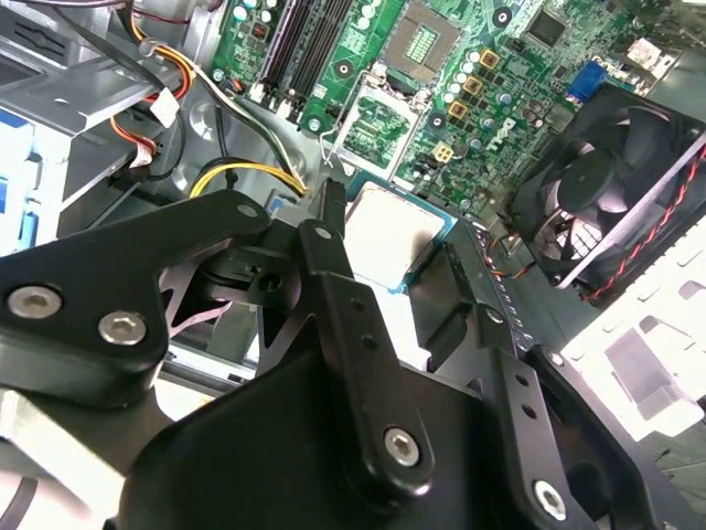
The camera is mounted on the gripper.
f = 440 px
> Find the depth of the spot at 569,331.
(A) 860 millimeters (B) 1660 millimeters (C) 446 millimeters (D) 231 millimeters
(D) 231 millimeters
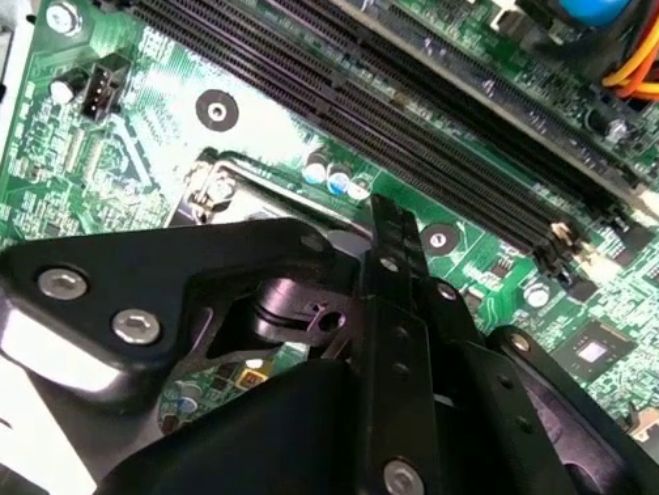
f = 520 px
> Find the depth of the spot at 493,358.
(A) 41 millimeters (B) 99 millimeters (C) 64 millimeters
(B) 99 millimeters
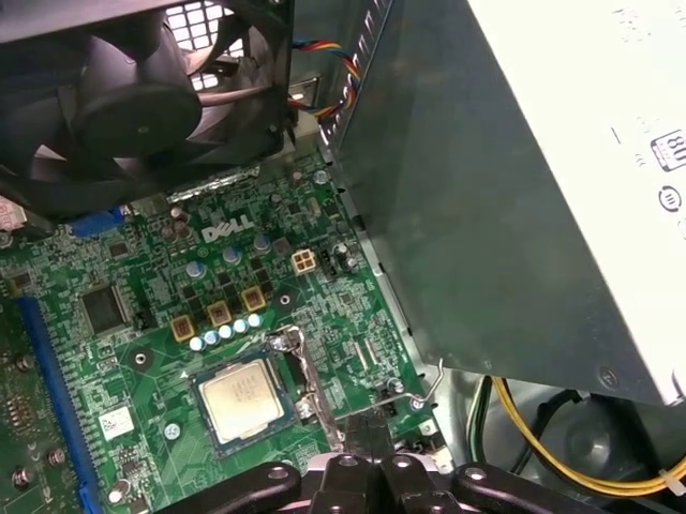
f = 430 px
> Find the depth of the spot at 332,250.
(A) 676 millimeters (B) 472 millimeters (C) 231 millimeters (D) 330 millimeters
(C) 231 millimeters
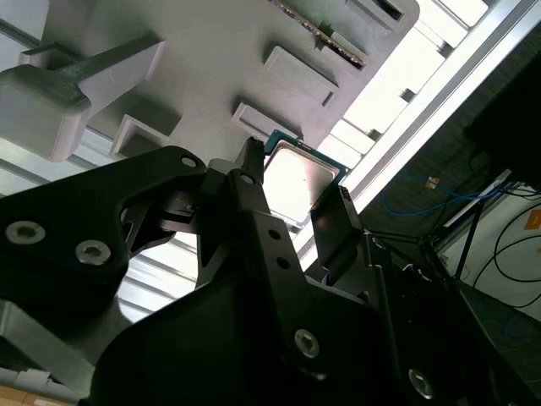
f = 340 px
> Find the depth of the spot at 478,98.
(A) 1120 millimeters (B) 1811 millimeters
(A) 1120 millimeters
